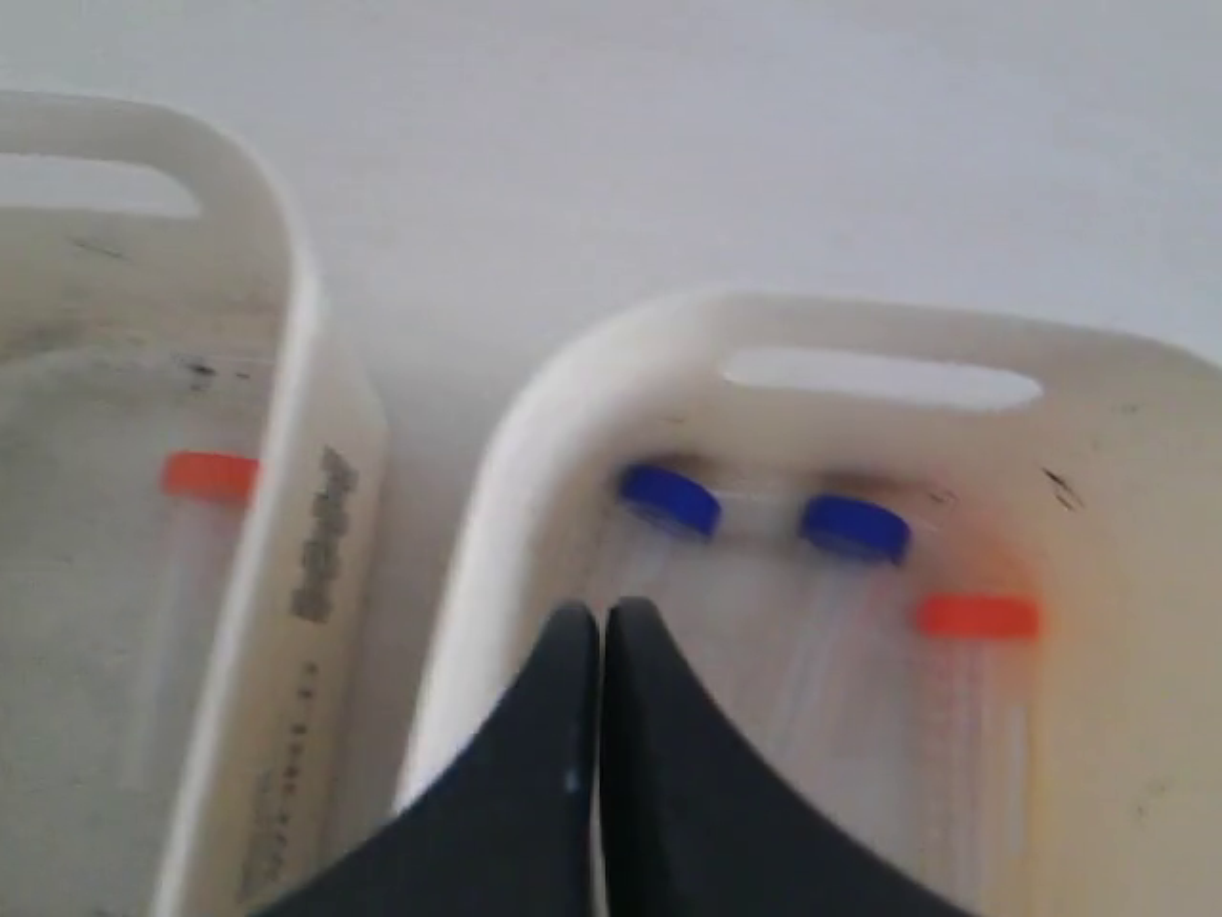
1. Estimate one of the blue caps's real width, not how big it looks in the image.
Around 1.8 centimetres.
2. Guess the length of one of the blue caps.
Around 3.5 centimetres.
